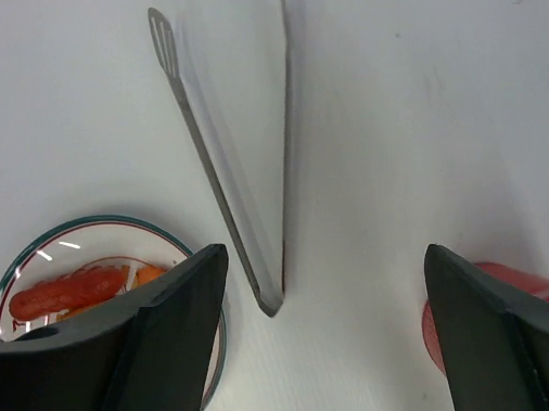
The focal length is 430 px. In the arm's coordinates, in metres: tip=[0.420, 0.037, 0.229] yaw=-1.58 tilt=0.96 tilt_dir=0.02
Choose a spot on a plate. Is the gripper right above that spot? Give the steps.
Plate: pixel (100, 239)
Spot straight below the gripper: (339, 244)
Error right in the picture ≈ -0.200 m
Error up in the picture ≈ 0.005 m
Picture right, in the arm's axes = (cos(yaw), sin(yaw)) = (cos(-1.58), sin(-1.58)) = (-0.009, -1.000)
Picture up, in the arm's axes = (-sin(yaw), cos(yaw)) = (1.000, -0.009)
Move = error right × picture right + error up × picture up = -0.200 × (-0.009, -1.000) + 0.005 × (1.000, -0.009) = (0.007, 0.200) m
Goal = tip + move = (0.420, 0.037) + (0.007, 0.200) = (0.427, 0.237) m
Distance to move = √(0.007² + 0.200²) = 0.200 m
Lined up (within 0.02 m)? 0.200 ≥ 0.02, so no
